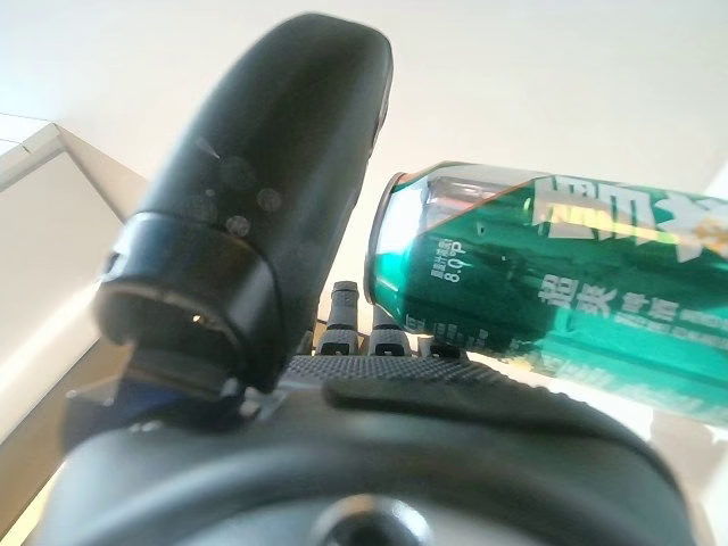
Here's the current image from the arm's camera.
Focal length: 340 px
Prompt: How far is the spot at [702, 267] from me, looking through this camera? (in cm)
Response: Depth: 7.9 cm.

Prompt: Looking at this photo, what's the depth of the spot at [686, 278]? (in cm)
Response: The depth is 7.9 cm.

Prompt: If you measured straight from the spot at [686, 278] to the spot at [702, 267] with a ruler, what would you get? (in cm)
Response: About 0.4 cm.

